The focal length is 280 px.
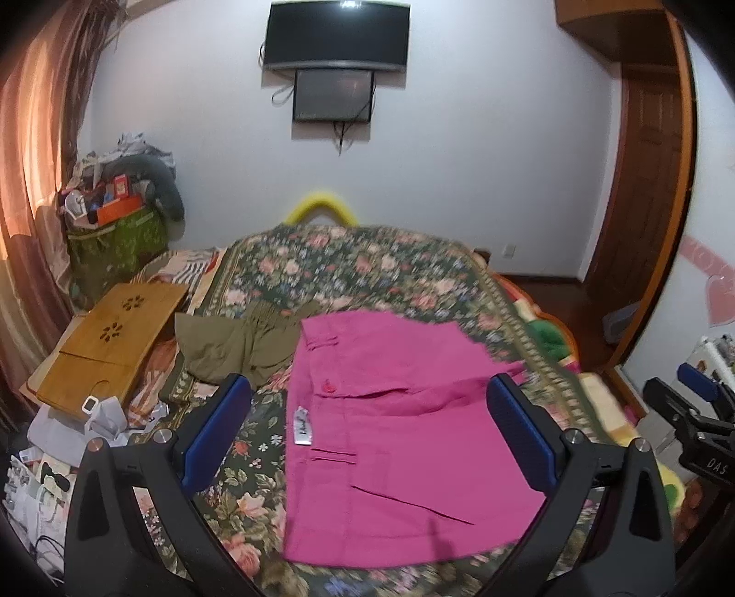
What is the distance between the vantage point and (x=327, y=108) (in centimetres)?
117.3

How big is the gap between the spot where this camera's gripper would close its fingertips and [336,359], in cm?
29.0

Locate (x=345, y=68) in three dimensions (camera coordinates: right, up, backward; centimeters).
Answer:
(-11.7, 115.0, -108.0)

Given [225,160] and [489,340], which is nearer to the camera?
[489,340]

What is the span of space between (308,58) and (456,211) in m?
1.24

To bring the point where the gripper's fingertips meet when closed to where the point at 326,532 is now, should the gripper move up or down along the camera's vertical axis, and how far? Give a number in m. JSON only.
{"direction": "down", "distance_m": 0.158}

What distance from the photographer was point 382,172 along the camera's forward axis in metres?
1.46

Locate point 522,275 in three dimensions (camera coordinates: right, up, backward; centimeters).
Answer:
(119.4, 15.9, -194.9)

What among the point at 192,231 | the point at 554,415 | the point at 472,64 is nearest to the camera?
the point at 554,415

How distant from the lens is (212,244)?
1.54 m

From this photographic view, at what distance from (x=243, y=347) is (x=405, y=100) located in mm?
1440

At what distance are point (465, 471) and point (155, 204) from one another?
1.79 meters

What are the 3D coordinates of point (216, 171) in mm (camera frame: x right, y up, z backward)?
(-863, 707, -1325)

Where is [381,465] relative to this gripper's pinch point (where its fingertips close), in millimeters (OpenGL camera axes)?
(13, -132, -112)

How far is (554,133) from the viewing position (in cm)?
135.9

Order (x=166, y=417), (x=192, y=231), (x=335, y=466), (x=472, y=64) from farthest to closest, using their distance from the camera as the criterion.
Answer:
(x=192, y=231)
(x=472, y=64)
(x=166, y=417)
(x=335, y=466)

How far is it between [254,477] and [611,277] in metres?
2.46

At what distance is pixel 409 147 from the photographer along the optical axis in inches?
54.92

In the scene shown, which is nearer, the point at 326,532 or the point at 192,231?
the point at 326,532

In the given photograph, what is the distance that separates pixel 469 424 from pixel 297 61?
1592 millimetres

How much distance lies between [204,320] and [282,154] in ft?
3.84

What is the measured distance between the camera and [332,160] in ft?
4.58

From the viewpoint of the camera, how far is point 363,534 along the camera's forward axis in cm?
16.7

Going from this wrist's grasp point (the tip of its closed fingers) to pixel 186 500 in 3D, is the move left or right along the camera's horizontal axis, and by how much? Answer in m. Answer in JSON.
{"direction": "left", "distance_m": 0.043}

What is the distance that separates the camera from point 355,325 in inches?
18.59

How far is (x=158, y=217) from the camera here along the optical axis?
1287 millimetres

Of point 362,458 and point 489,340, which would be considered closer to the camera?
point 362,458
